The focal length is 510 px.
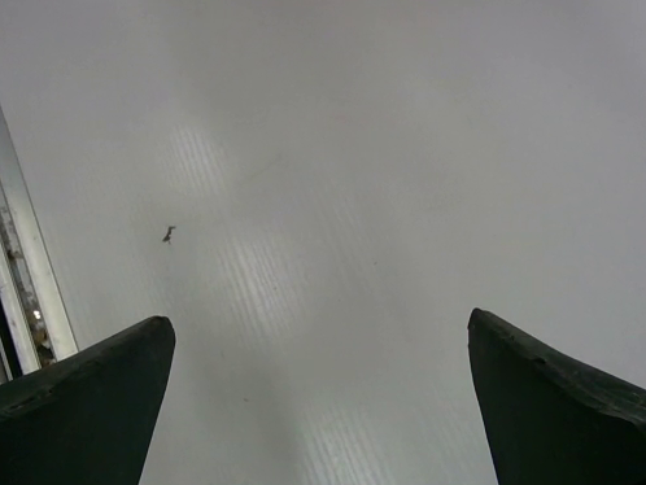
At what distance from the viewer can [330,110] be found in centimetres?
37.9

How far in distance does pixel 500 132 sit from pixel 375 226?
13.5cm

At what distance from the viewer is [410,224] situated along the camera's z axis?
359mm

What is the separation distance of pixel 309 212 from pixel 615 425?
288 millimetres

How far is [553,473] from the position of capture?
0.292ft

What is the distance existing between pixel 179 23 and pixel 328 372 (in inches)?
10.71

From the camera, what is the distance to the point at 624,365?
35.0 centimetres

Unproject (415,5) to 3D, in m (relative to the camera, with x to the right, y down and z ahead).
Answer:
(0.077, -0.196, 0.428)

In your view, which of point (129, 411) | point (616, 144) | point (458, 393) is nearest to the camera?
point (129, 411)

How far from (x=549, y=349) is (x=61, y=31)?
383mm

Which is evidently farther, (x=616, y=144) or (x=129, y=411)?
(x=616, y=144)

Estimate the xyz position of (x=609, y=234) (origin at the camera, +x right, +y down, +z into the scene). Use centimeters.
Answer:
(21.9, -0.6, 38.5)

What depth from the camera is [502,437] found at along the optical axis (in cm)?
11.7

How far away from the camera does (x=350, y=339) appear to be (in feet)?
1.065

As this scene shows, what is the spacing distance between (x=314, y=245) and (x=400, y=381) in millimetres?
104

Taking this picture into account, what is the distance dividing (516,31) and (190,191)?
310mm

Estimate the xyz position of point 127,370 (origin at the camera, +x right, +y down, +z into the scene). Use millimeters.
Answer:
(-45, 29, 118)

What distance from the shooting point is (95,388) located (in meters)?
0.102

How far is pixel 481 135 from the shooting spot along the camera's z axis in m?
0.395

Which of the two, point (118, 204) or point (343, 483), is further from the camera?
point (118, 204)

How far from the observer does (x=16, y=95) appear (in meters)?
0.341

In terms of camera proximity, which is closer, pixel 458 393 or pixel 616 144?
pixel 458 393

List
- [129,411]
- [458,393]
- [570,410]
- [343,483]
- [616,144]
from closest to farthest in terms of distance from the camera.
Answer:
[570,410] < [129,411] < [343,483] < [458,393] < [616,144]
